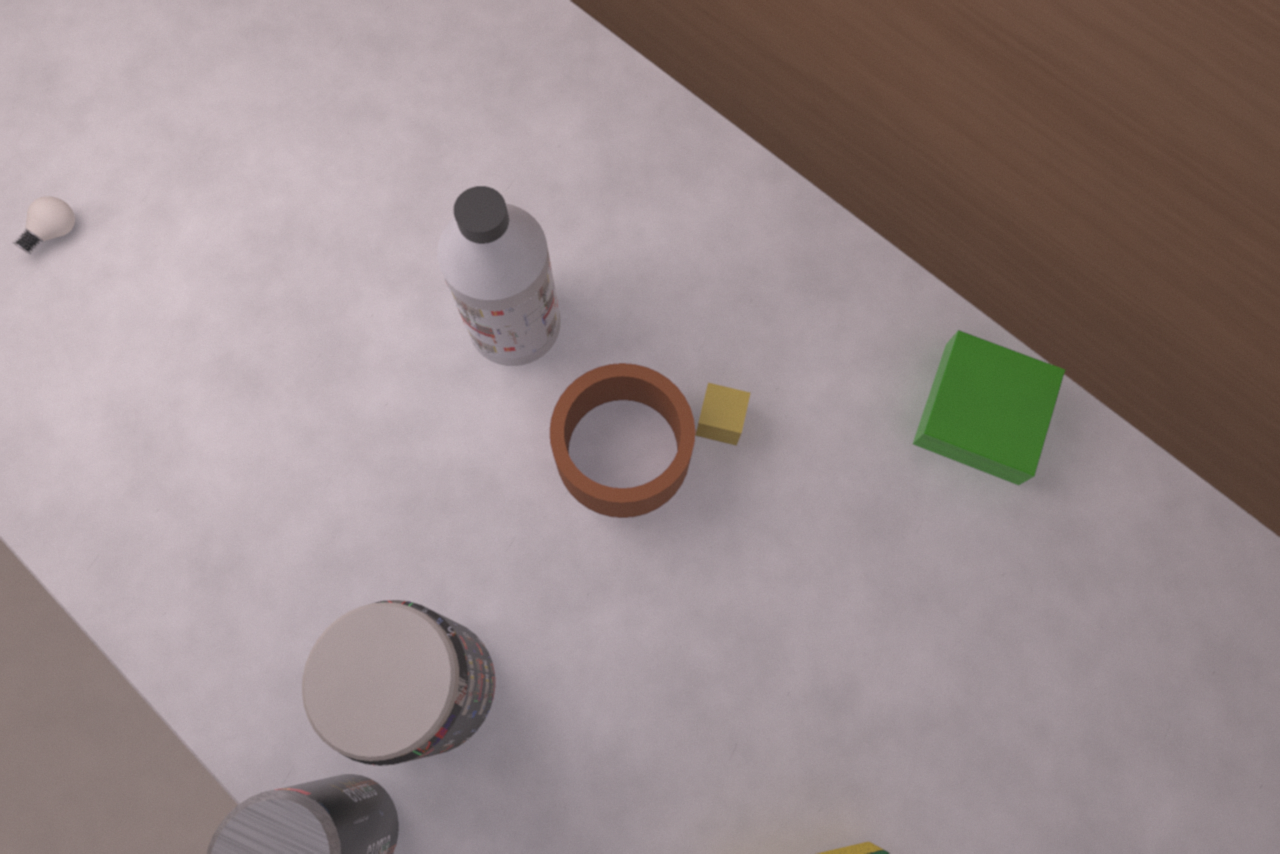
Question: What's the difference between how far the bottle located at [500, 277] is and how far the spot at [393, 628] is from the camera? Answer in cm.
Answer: 6.9 cm

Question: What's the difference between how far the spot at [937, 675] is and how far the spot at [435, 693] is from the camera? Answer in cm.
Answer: 12.7 cm

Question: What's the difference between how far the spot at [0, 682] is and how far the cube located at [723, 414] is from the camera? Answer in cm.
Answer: 81.8 cm

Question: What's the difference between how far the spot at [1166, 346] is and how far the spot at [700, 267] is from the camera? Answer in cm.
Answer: 12.5 cm

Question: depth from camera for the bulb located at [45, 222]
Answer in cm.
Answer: 64.2 cm

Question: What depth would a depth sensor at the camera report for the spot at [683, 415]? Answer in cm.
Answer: 57.7 cm

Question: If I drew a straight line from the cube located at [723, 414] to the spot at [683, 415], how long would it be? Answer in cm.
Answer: 3.4 cm

